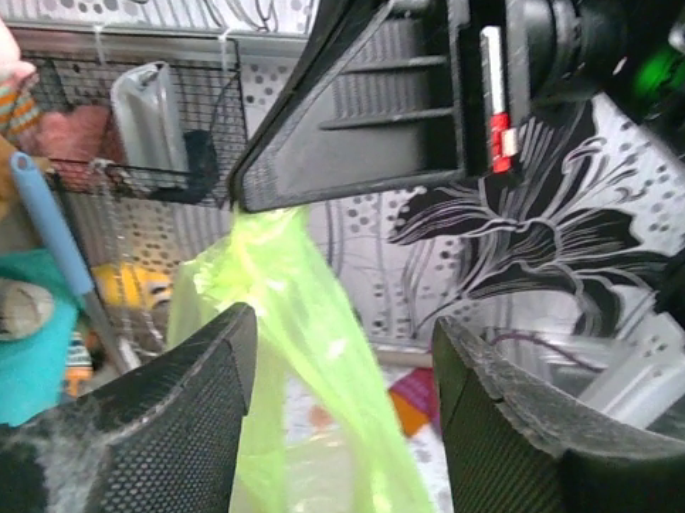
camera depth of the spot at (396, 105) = 180 millimetres.
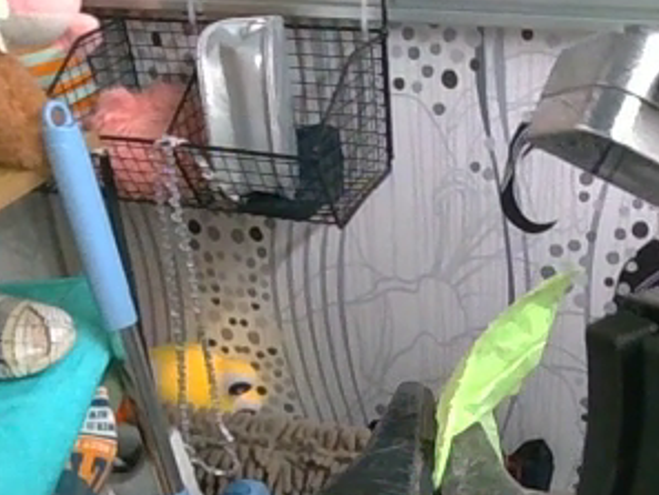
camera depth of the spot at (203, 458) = 782 millimetres.
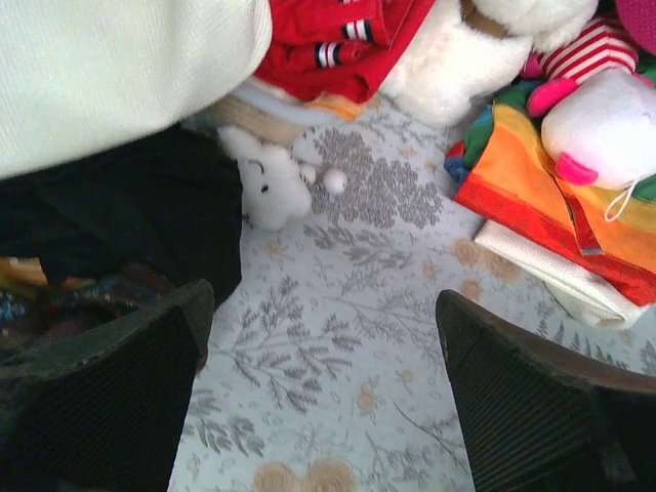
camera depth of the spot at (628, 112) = 358 millimetres.
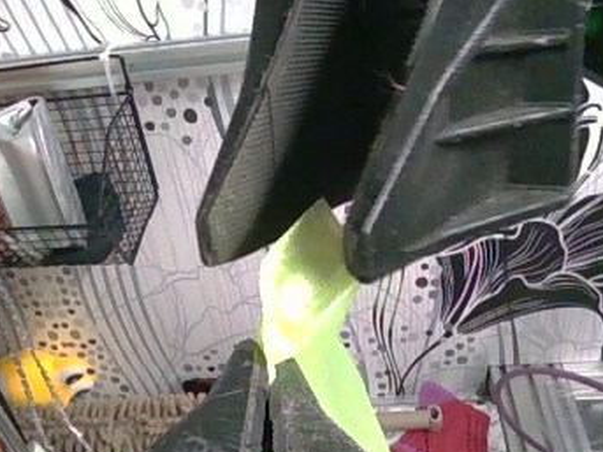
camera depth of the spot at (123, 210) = 679 millimetres.
